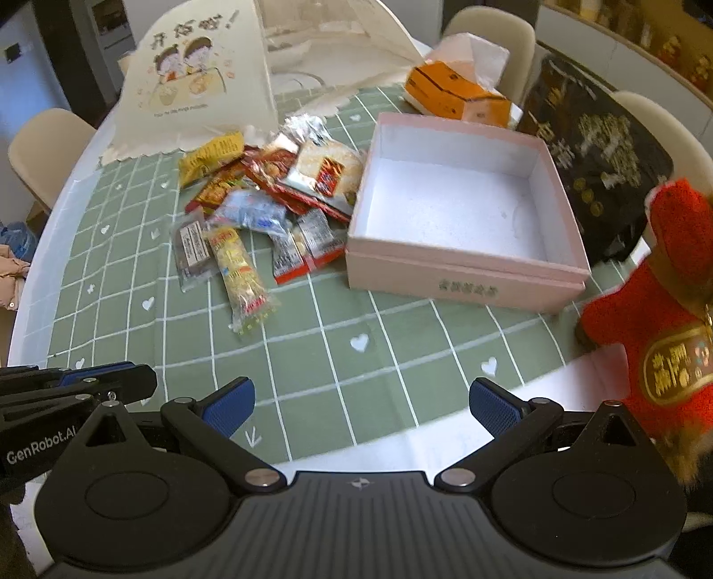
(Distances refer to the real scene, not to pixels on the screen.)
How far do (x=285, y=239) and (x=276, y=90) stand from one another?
1.360ft

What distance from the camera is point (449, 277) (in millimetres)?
253

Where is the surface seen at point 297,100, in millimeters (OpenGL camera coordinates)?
(-108, 341, -483)

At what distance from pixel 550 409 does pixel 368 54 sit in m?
0.811

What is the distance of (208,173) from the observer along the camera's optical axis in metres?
0.379

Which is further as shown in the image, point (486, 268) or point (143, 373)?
point (486, 268)

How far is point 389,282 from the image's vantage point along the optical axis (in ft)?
0.894

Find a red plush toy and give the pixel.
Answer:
[660,321]

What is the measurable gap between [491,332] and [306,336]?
15.6cm

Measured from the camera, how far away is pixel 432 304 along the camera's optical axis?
0.923 feet

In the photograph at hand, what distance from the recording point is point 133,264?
0.312 meters

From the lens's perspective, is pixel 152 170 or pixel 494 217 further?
pixel 152 170

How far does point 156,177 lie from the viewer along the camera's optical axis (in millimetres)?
392

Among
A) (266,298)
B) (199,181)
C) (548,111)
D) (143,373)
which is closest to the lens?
(143,373)

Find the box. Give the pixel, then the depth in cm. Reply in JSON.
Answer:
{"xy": [464, 214], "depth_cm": 33.4}

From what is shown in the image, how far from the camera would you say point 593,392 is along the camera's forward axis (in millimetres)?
233

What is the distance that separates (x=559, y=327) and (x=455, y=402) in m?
0.125

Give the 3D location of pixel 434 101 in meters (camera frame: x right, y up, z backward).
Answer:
(0.101, 0.277, -0.392)

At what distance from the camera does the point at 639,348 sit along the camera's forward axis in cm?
18.7
